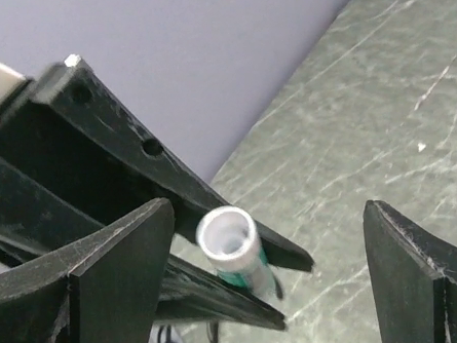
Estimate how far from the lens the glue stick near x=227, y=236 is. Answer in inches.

Estimated at 6.1 in.

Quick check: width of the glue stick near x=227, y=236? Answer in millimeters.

The glue stick near x=227, y=236: about 18 mm.

